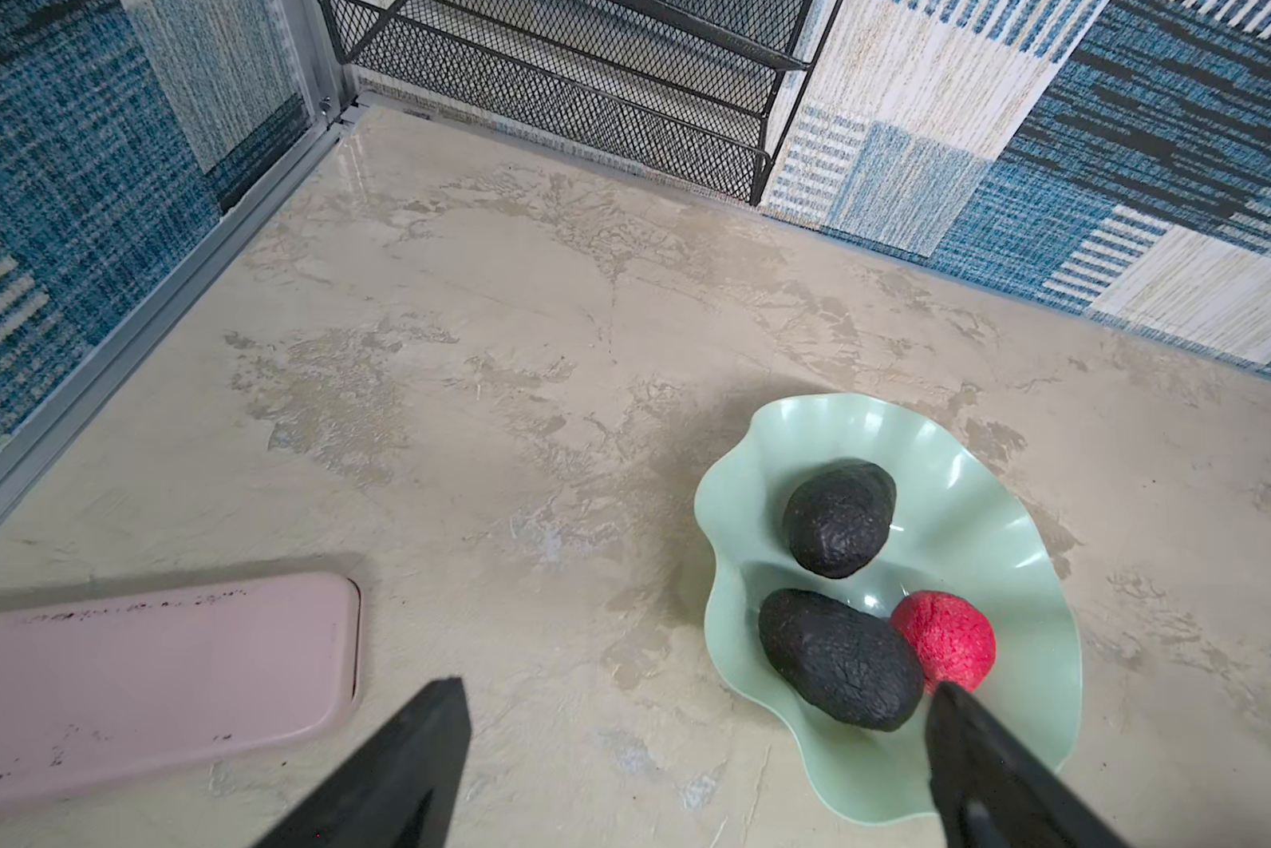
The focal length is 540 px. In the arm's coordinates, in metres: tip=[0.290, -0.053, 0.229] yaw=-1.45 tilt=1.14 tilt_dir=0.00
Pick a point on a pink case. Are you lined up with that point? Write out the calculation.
Pink case: pixel (108, 690)
Where the gripper would land if it went straight down: (574, 806)
Gap right in the picture ≈ -0.191 m
Gap up in the picture ≈ 0.034 m
Picture right, in the arm's axes = (cos(yaw), sin(yaw)) = (cos(-1.45), sin(-1.45)) = (0.121, -0.993)
Picture up, in the arm's axes = (-sin(yaw), cos(yaw)) = (0.993, 0.121)
Move = gap right × picture right + gap up × picture up = -0.191 × (0.121, -0.993) + 0.034 × (0.993, 0.121) = (0.011, 0.194) m
Target = tip + move = (0.290, -0.053) + (0.011, 0.194) = (0.301, 0.141) m
Distance to move = √(0.011² + 0.194²) = 0.194 m
Lined up (within 0.02 m)? 0.194 ≥ 0.02, so no
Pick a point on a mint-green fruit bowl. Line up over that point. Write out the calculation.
Mint-green fruit bowl: pixel (964, 544)
Where the gripper would land if it went straight down: (574, 806)
Gap right in the picture ≈ 0.237 m
Gap up in the picture ≈ 0.132 m
Picture right, in the arm's axes = (cos(yaw), sin(yaw)) = (cos(-1.45), sin(-1.45)) = (0.121, -0.993)
Picture up, in the arm's axes = (-sin(yaw), cos(yaw)) = (0.993, 0.121)
Move = gap right × picture right + gap up × picture up = 0.237 × (0.121, -0.993) + 0.132 × (0.993, 0.121) = (0.160, -0.219) m
Target = tip + move = (0.290, -0.053) + (0.160, -0.219) = (0.450, -0.272) m
Distance to move = √(0.160² + (-0.219)²) = 0.271 m
Lined up to begin with (within 0.02 m)? 0.271 ≥ 0.02, so no
